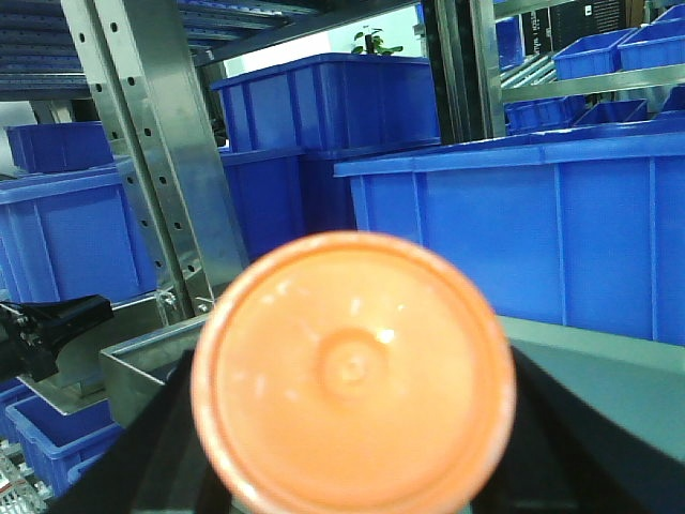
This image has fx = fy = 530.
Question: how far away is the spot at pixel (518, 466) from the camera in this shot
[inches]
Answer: About 3.4 inches.

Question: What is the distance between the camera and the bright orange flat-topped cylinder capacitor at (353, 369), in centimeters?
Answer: About 8.7 centimeters.

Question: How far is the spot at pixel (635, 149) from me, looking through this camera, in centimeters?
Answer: About 38.2 centimeters.

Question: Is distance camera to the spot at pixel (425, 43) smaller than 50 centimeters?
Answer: No.

